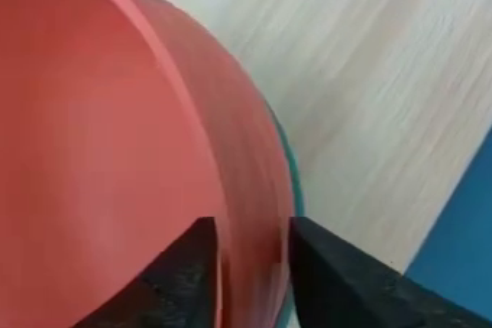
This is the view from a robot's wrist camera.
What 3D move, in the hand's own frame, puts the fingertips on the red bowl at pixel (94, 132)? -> left: 5.5 centimetres; up: 0.2 centimetres; forward: 7.9 centimetres
